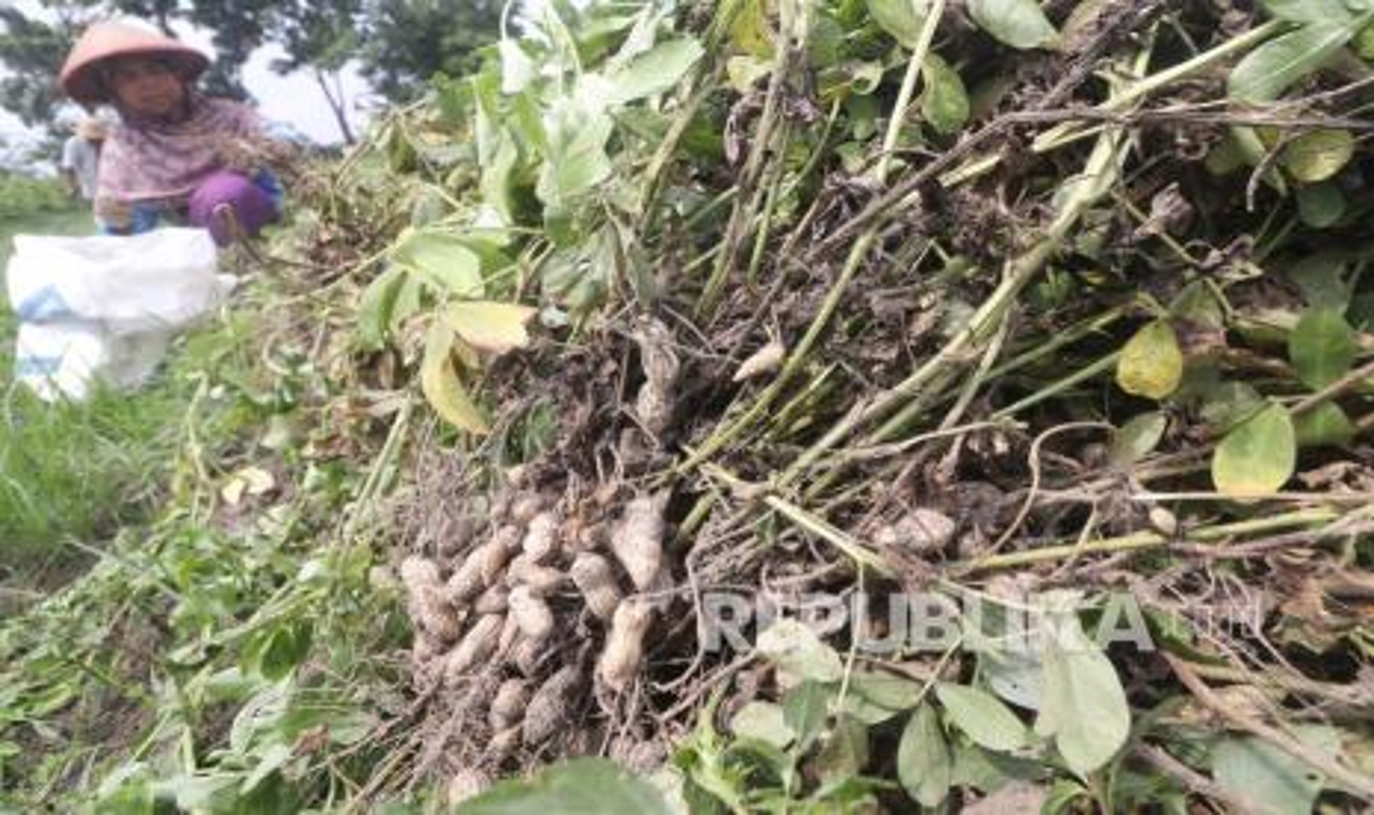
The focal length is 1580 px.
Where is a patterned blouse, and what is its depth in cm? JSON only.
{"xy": [169, 152], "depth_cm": 421.9}
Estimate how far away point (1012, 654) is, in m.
1.827
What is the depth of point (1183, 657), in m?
1.828
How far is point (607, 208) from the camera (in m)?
1.970
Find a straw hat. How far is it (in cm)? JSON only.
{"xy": [122, 45], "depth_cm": 410.2}
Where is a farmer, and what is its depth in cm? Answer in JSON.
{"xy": [169, 137], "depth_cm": 421.7}
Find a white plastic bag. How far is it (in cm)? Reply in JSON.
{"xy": [84, 358], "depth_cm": 337.3}
